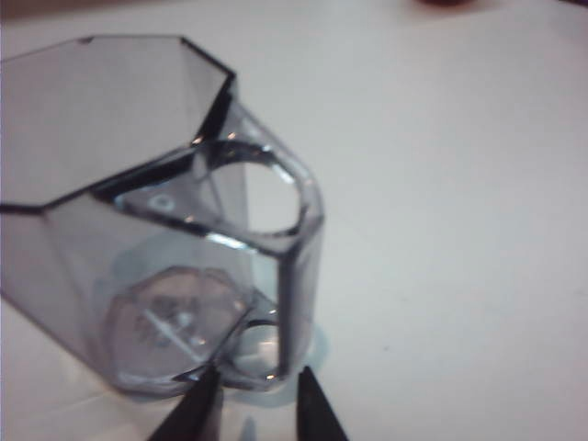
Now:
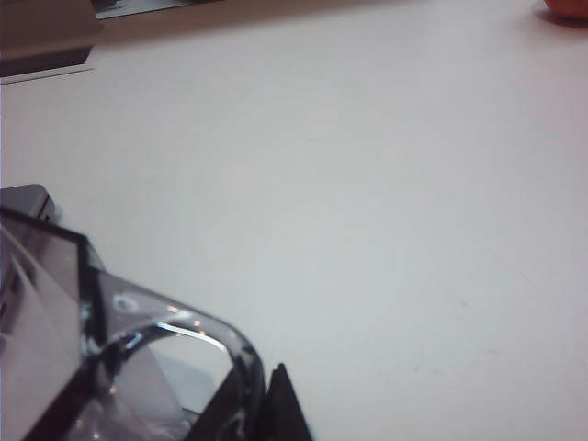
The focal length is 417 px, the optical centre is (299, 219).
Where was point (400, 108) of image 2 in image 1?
[264, 84]
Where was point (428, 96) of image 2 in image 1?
[292, 72]
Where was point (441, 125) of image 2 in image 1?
[299, 97]
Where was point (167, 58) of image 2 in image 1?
[39, 43]
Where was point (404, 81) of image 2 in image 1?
[272, 59]
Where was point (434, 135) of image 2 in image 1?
[291, 106]
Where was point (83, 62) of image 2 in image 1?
out of view
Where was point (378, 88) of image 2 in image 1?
[246, 66]
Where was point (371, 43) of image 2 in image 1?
[247, 26]
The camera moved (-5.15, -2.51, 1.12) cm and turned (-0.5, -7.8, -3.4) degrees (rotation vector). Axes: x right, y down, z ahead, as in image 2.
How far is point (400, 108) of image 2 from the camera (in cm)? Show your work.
In image 1: (264, 84)
Lens distortion: small
Corrected for the turn = (264, 84) rotated by (0.5, 7.8, 3.4) degrees = (329, 80)
Shift in x = 329 - 400 = -71 px
Pixels from centre = 329 - 299 = 30 px
Depth = (focal length · move right - pixels from centre · move ahead) / shift = (417 · (-5.15) - 30 · 1.12) / (-71) = (-2147.55 - 33.6) / (-71) = -2181.15 / (-71) = 30.7 cm
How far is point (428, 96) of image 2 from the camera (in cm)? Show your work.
In image 1: (292, 72)
Lens distortion: small
Corrected for the turn = (292, 72) rotated by (0.5, 7.8, 3.4) degrees = (358, 68)
Shift in x = 358 - 428 = -70 px
Pixels from centre = 358 - 299 = 59 px
Depth = (focal length · move right - pixels from centre · move ahead) / shift = (417 · (-5.15) - 59 · 1.12) / (-70) = (-2147.55 - 66.08) / (-70) = -2213.63 / (-70) = 31.6 cm
